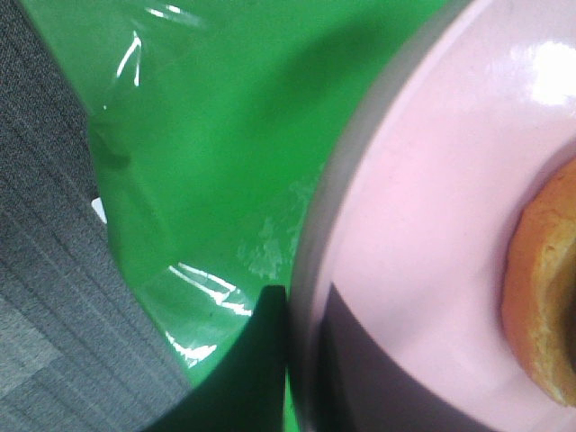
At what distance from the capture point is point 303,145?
21.3 centimetres

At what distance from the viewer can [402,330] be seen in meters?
0.134

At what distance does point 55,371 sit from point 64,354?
0.046 m

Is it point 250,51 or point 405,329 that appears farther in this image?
point 250,51

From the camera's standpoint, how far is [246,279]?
228 mm

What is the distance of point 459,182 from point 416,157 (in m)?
0.020

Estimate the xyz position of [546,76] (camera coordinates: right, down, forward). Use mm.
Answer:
(72, -34, 126)

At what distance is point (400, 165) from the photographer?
4.59 inches

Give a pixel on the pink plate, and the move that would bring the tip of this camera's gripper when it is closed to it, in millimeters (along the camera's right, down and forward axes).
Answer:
(423, 180), offset (36, -36, 2)

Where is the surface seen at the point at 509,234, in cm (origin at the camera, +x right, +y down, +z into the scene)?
(7.1, 1.1, 14.6)

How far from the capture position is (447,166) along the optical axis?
0.125 metres

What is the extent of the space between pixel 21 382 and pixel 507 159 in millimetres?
1146

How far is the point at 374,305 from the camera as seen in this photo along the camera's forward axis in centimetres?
12.6

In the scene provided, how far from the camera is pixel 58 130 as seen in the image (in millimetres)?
846

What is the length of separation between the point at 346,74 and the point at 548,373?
14.3 cm

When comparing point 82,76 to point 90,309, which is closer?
point 82,76

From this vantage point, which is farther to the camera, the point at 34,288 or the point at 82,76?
the point at 34,288

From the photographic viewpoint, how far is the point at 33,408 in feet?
3.343
